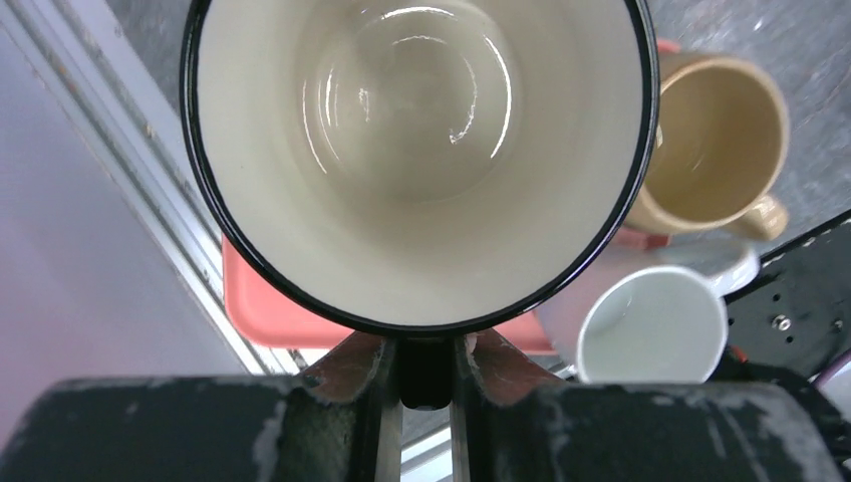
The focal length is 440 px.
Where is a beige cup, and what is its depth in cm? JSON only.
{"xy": [716, 140], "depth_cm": 24.0}
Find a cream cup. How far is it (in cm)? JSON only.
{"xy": [416, 151], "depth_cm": 12.7}
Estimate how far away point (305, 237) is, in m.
0.097
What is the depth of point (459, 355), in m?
0.090
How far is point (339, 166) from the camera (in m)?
0.120
